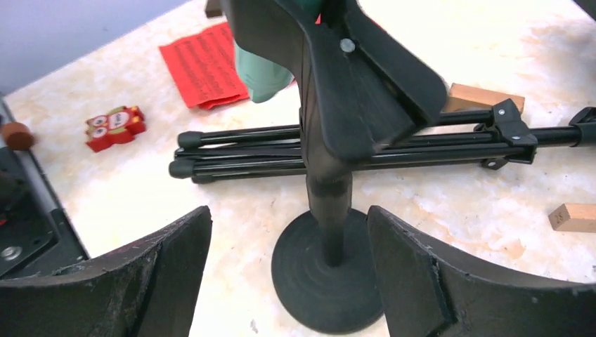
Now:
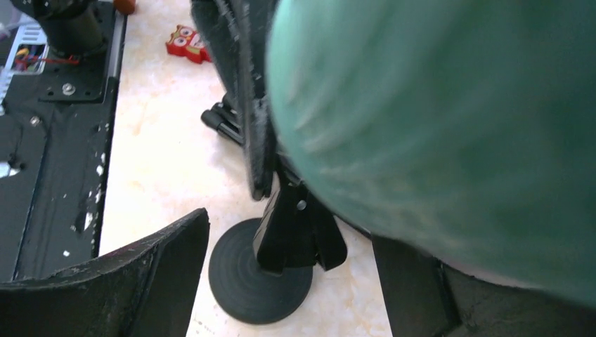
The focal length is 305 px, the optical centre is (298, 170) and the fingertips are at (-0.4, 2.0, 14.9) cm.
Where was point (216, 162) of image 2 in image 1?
[217, 208]
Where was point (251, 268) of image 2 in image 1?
[322, 266]
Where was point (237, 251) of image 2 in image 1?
[299, 257]
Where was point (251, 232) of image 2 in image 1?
[303, 231]
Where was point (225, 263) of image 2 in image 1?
[291, 277]
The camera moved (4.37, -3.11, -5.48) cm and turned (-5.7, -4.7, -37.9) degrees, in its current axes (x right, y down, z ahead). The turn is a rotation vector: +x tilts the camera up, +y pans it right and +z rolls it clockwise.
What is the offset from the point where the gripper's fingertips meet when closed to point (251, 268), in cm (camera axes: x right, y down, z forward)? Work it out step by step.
Same point in image 1: (322, 266)
Lens distortion: small
Corrected for the turn = (322, 266) rotated by (5.7, 4.7, 37.9) degrees = (291, 238)
Disparity in x = 291 - 251 = 40 px
Pixels from centre = 291 - 298 = -7 px
Depth = (focal length * move right - pixels from centre * move ahead) / disparity = (305 * 4.37 - (-7) * (-5.48)) / 40 = (1332.85 - 38.36) / 40 = 1294.49 / 40 = 32.4 cm
Right of the camera = (x - centre x) * depth / focal length = (251 - 298) * 32.4 / 305 = -5.0 cm
Down from the camera = (y - centre y) * depth / focal length = (268 - 170) * 32.4 / 305 = 10.4 cm
From the fingertips = (right, down, depth) - fingertips = (-5.0, 10.4, 32.4) - (-0.4, 2.0, 14.9) = (-4.6, 8.4, 17.5) cm
If I closed now, would that point be between the fingertips? no
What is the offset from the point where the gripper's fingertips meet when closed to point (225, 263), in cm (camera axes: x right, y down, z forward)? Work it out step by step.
Same point in image 1: (291, 277)
Lens distortion: small
Corrected for the turn = (291, 277) rotated by (5.7, 4.7, 37.9) degrees = (261, 228)
Disparity in x = 261 - 225 = 36 px
Pixels from centre = 261 - 298 = -37 px
Depth = (focal length * move right - pixels from centre * move ahead) / disparity = (305 * 4.37 - (-37) * (-5.48)) / 36 = (1332.85 - 202.76) / 36 = 1130.09 / 36 = 31.4 cm
Right of the camera = (x - centre x) * depth / focal length = (225 - 298) * 31.4 / 305 = -7.5 cm
Down from the camera = (y - centre y) * depth / focal length = (263 - 170) * 31.4 / 305 = 9.6 cm
From the fingertips = (right, down, depth) - fingertips = (-7.5, 9.6, 31.4) - (-0.4, 2.0, 14.9) = (-7.1, 7.6, 16.5) cm
If I closed now, would that point be between the fingertips? no
